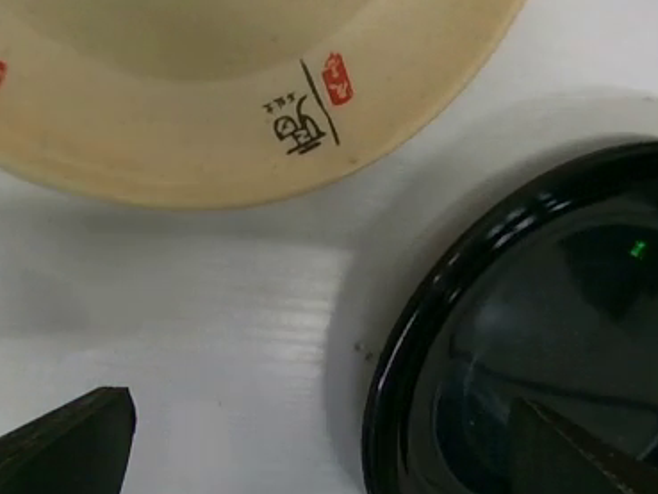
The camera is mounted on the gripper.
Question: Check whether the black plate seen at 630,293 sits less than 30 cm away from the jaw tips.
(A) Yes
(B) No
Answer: (A)

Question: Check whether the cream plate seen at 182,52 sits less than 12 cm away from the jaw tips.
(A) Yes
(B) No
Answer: (A)

